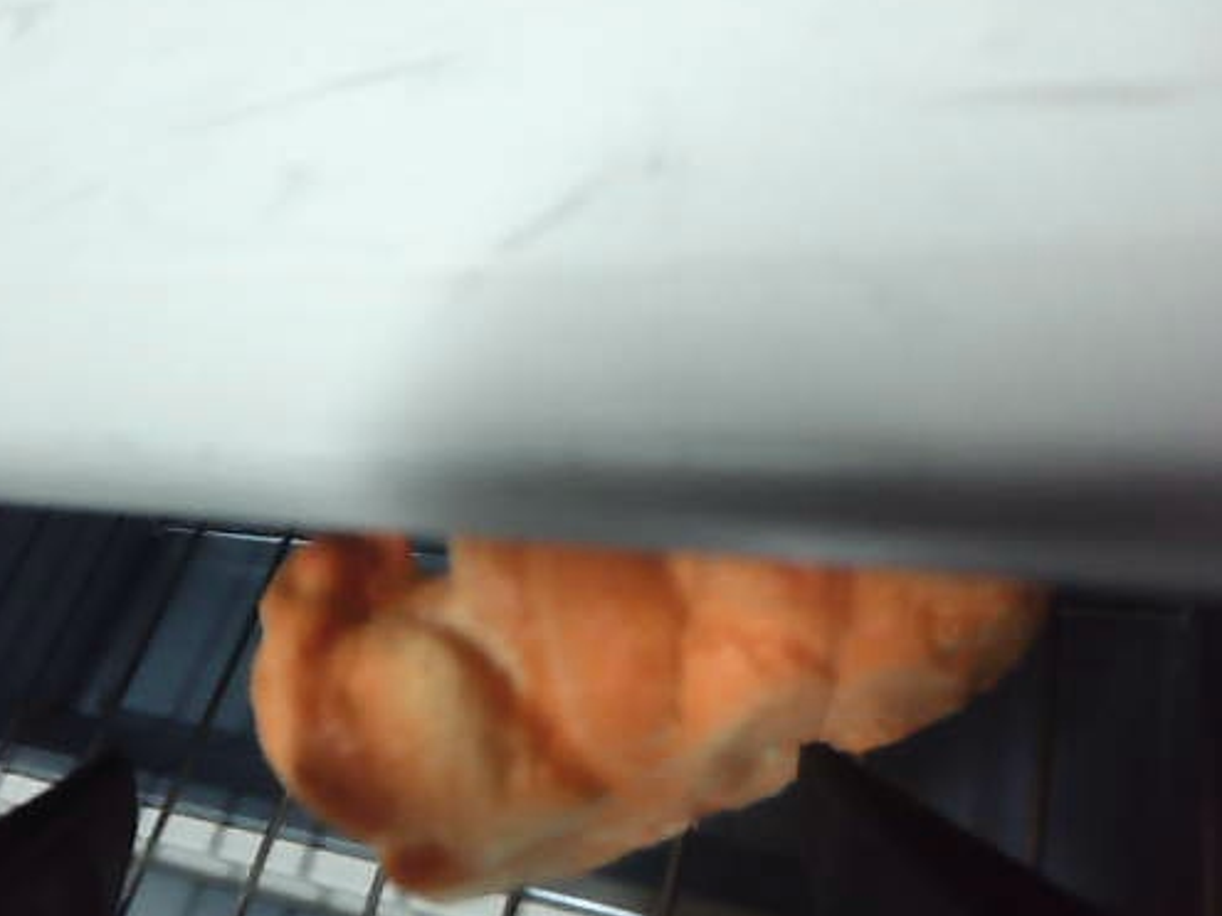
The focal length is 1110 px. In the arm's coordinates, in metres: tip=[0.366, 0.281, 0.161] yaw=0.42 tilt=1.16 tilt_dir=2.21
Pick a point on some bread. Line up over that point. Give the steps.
Bread: pixel (618, 692)
Going straight down, the gripper lands at: (473, 784)
Error right in the image ≈ 0.015 m
Error up in the image ≈ 0.015 m
Image right, in the arm's axes = (cos(yaw), sin(yaw)) = (cos(0.42), sin(0.42)) = (0.913, 0.408)
Image up, in the arm's axes = (-sin(yaw), cos(yaw)) = (-0.408, 0.913)
Move = error right * image right + error up * image up = 0.015 * (0.913, 0.408) + 0.015 * (-0.408, 0.913) = (0.008, 0.020) m
Target = tip + move = (0.366, 0.281) + (0.008, 0.020) = (0.374, 0.301) m
Distance to move = sqrt(0.008^2 + 0.020^2) = 0.022 m
Lined up already (within 0.02 m)? 0.022 >= 0.02, so no
